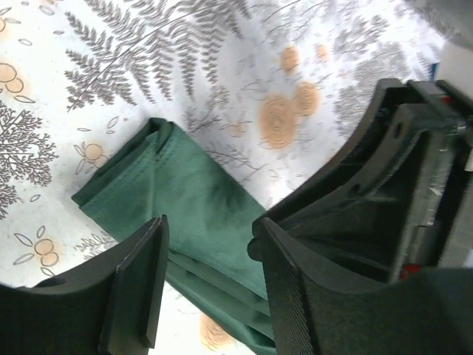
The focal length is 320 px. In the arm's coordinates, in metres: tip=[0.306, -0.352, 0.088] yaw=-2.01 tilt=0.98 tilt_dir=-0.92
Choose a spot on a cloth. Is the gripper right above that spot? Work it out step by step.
Cloth: at (161, 177)
Spot straight below the gripper: (158, 207)
Error right in the picture ≈ 0.000 m
Error up in the picture ≈ 0.018 m
Picture right, in the arm's axes = (cos(yaw), sin(yaw)) = (cos(-2.01), sin(-2.01)) = (-0.425, -0.905)
Picture up, in the arm's axes = (-sin(yaw), cos(yaw)) = (0.905, -0.425)
Move = error right × picture right + error up × picture up = 0.000 × (-0.425, -0.905) + 0.018 × (0.905, -0.425) = (0.016, -0.008) m
Goal = tip + move = (0.306, -0.352) + (0.016, -0.008) = (0.322, -0.360) m
Distance to move = √(0.016² + (-0.008)²) = 0.018 m
Lined up (within 0.02 m)? 0.018 < 0.02, so yes
